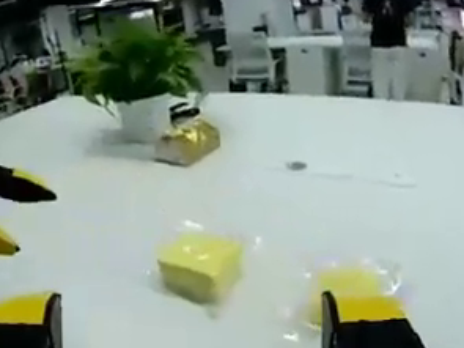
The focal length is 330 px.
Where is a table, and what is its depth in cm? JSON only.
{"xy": [439, 203], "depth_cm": 44.2}
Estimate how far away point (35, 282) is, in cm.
43.1
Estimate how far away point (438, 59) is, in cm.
240.6
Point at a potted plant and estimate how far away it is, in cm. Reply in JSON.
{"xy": [139, 68], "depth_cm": 82.9}
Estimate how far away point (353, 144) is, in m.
0.720
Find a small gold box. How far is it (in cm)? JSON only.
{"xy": [189, 144], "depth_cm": 74.6}
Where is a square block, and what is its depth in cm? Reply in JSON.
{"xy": [202, 266], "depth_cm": 37.5}
